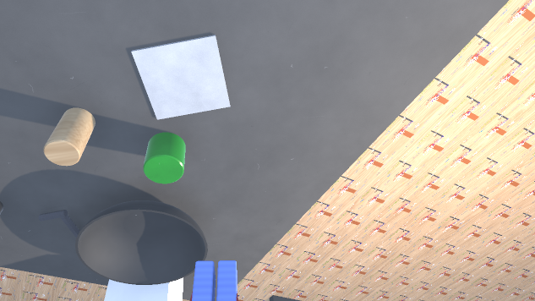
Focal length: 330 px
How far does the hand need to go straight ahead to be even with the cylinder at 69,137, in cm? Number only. 17.0
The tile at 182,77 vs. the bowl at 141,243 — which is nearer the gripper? tile
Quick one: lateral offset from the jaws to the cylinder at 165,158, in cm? 6.4 left
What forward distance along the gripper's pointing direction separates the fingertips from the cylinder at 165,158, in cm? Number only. 18.5
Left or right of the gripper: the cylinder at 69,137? left
